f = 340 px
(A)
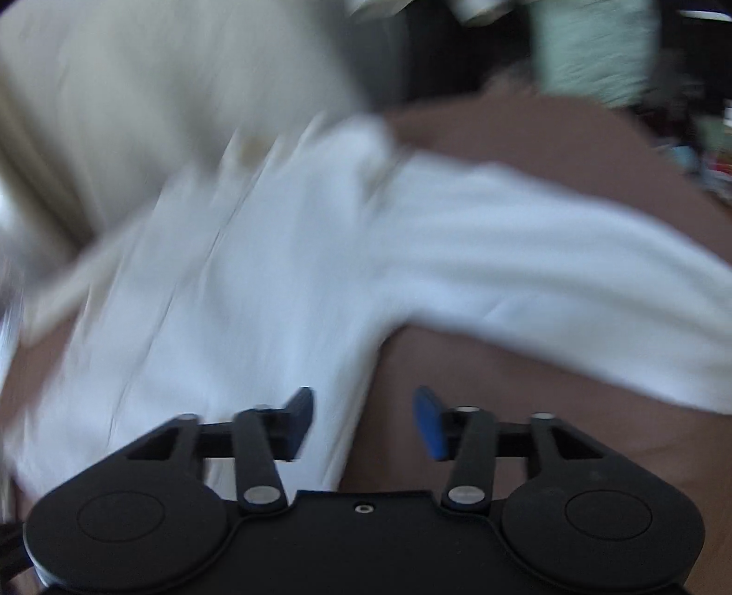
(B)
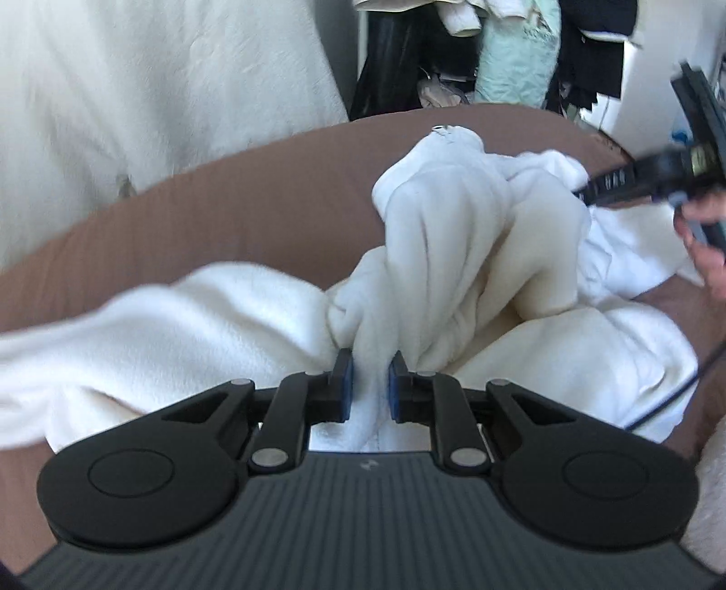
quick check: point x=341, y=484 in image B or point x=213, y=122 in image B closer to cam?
Point x=341, y=484 in image B is closer.
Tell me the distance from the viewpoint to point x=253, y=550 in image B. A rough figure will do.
4 cm.
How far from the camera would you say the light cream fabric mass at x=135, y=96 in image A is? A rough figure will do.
59 cm.
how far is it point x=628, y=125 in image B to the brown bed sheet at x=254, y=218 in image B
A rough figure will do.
roughly 346 cm
